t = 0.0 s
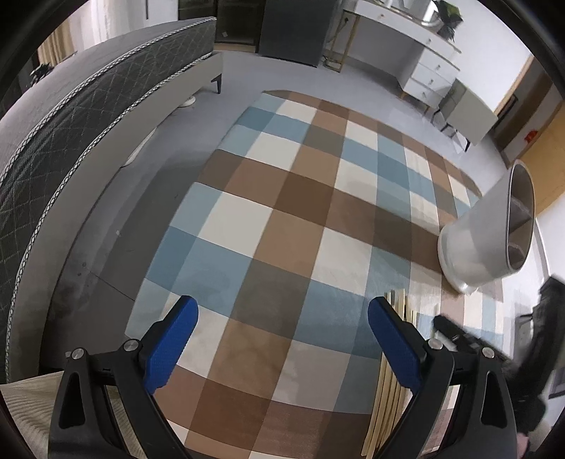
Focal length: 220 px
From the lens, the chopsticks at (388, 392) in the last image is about 17.0 cm away.
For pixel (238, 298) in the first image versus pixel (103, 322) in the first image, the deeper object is pixel (103, 322) in the first image.
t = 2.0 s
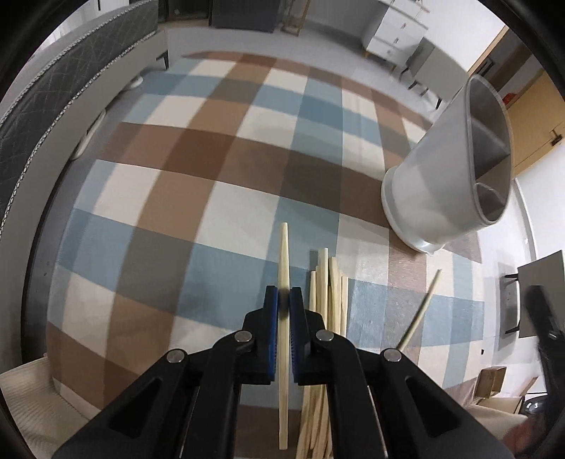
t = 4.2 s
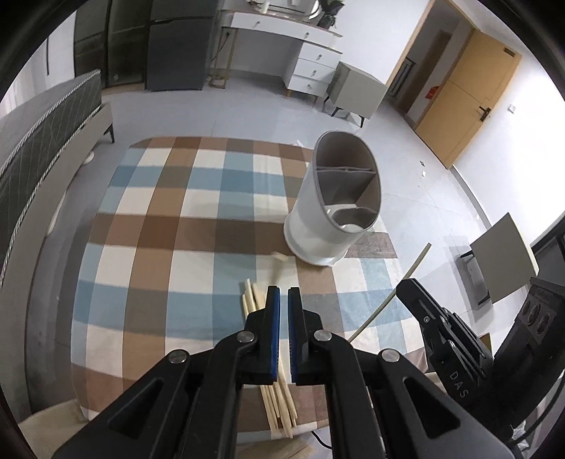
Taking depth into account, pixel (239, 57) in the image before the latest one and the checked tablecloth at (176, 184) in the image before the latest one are 28.1 cm apart.
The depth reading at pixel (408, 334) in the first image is 7.3 cm.
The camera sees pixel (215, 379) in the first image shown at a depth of 16.0 cm.
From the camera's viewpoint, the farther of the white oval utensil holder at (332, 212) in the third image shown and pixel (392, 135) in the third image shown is pixel (392, 135) in the third image shown.
